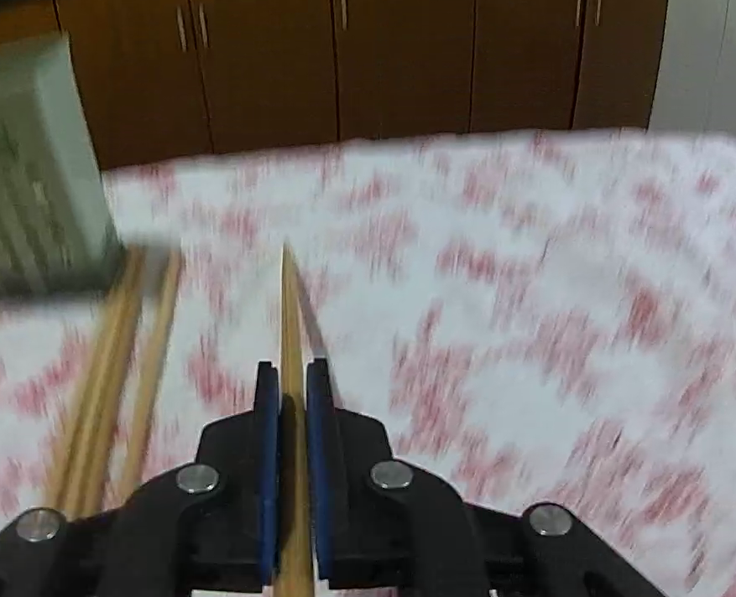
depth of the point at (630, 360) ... 24.9 centimeters
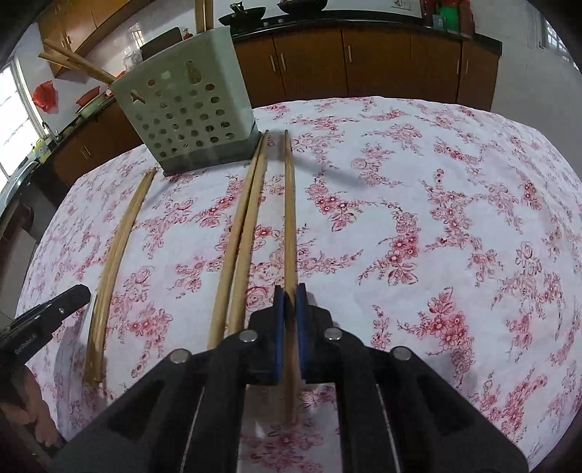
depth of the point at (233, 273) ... 14.8 centimeters
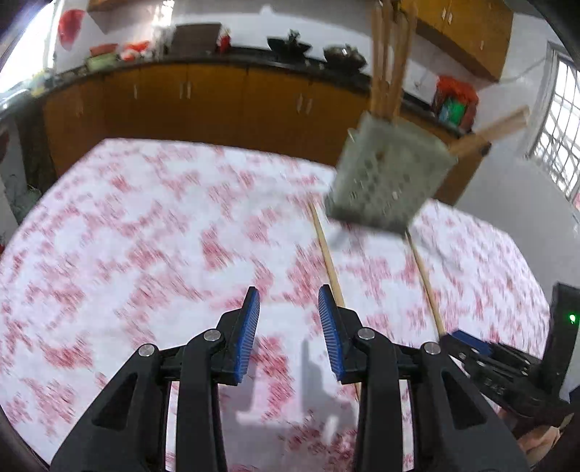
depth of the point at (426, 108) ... 153.6 centimeters
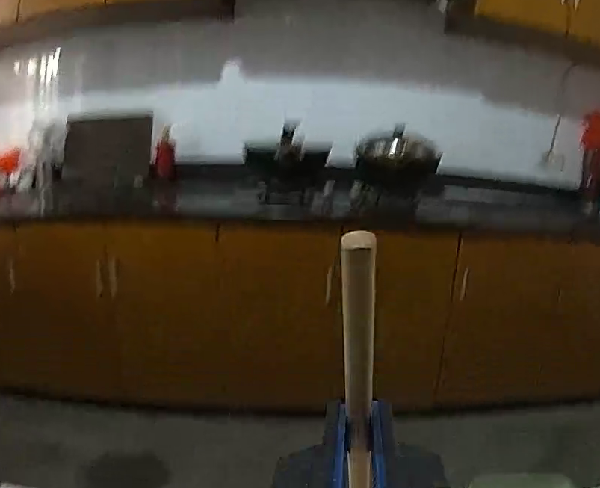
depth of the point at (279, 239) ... 141.1 centimeters
